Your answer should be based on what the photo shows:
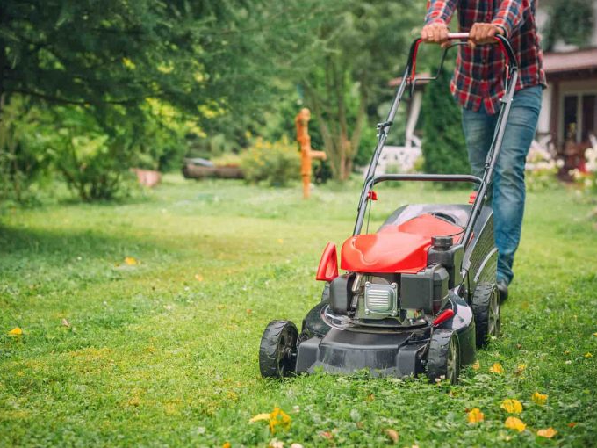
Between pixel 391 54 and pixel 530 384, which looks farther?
pixel 391 54

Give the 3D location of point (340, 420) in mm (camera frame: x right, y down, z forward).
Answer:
(143, 671, 2618)

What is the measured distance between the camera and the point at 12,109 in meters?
9.47

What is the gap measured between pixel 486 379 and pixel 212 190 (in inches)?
466

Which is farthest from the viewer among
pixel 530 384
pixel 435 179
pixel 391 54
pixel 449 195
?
pixel 391 54

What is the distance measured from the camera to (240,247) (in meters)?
7.18

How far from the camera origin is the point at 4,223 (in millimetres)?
8321

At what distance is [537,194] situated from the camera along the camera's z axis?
42.7 feet

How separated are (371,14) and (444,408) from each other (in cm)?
1333

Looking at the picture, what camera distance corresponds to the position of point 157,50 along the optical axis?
241 inches

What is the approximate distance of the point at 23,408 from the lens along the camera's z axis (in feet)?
9.33

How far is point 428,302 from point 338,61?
1337 centimetres

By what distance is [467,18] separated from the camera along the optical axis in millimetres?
4726

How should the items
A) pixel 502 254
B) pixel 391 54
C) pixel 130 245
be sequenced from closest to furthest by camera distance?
pixel 502 254, pixel 130 245, pixel 391 54

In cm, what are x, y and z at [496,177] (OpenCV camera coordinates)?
(122, -29, 472)

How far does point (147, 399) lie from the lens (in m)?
2.99

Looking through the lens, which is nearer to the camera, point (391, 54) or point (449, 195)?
point (449, 195)

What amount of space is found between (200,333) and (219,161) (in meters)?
15.3

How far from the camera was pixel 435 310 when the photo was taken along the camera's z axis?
10.1ft

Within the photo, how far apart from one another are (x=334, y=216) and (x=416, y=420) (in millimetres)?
7094

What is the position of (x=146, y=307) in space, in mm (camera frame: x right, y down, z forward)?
(-915, 498, 4565)

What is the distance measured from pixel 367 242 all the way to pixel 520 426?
0.97 meters

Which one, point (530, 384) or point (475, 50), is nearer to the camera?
point (530, 384)
